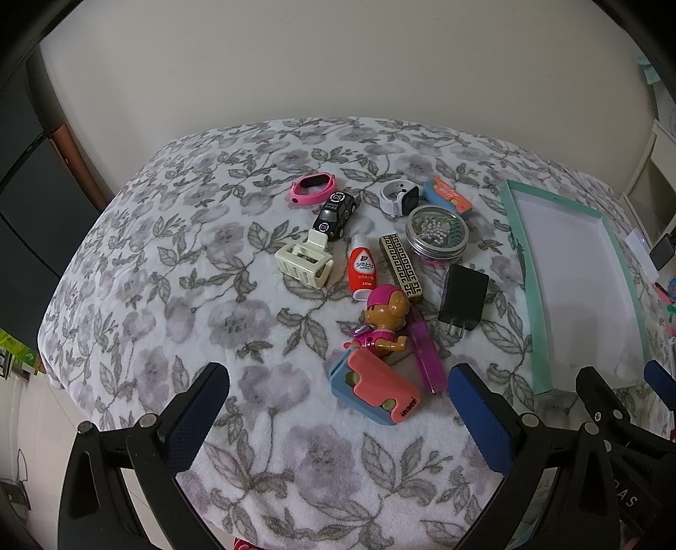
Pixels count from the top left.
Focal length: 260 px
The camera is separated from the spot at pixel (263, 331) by 248mm.
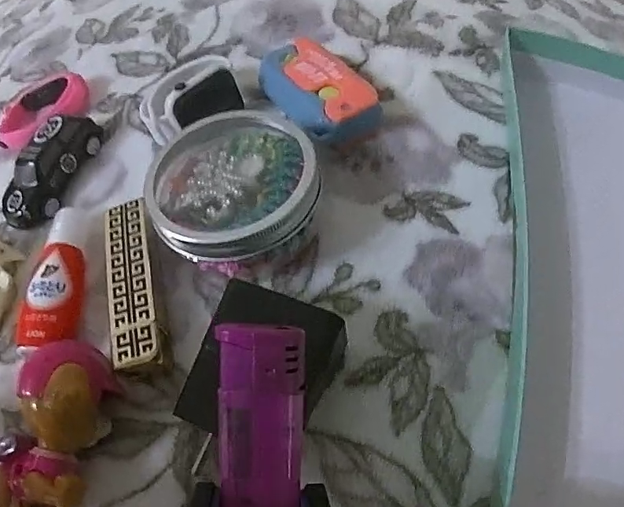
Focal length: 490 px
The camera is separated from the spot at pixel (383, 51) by 267mm.
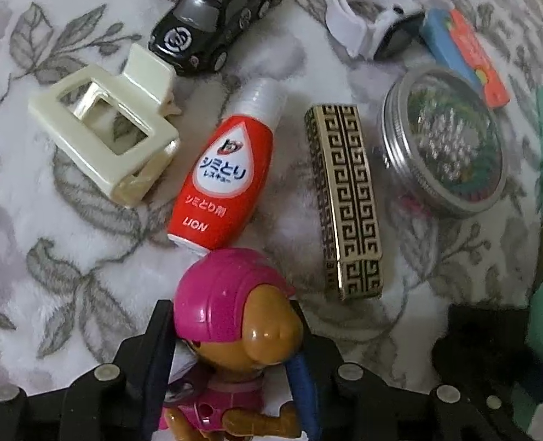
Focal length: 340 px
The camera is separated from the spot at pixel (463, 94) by 134mm.
